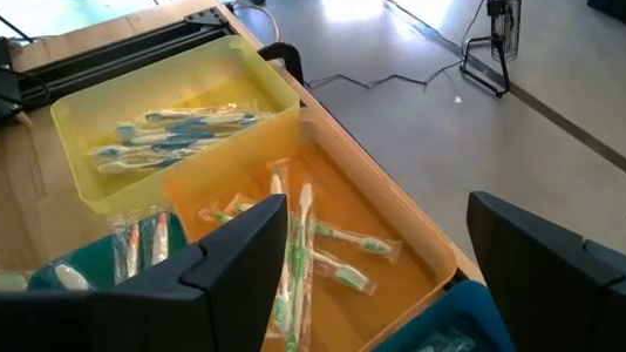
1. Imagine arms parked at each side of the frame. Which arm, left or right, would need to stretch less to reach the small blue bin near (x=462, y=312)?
right
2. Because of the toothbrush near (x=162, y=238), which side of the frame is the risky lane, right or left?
left
